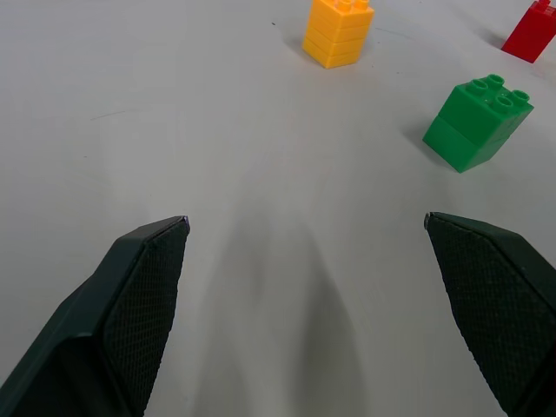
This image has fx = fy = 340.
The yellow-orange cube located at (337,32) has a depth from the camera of 22.0 centimetres.
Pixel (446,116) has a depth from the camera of 19.0 centimetres.
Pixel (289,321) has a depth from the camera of 12.4 centimetres.
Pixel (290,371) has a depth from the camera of 11.4 centimetres.
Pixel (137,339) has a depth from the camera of 6.6 centimetres.
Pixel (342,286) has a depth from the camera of 13.6 centimetres.
